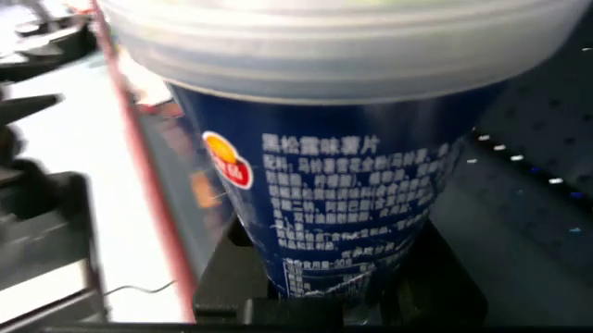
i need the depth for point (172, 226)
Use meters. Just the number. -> 0.340
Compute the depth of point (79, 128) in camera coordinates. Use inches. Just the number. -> 25.7
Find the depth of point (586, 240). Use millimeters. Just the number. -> 264
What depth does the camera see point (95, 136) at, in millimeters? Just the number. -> 628
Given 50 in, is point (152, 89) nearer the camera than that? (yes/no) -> Yes
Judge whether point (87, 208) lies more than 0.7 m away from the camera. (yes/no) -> No
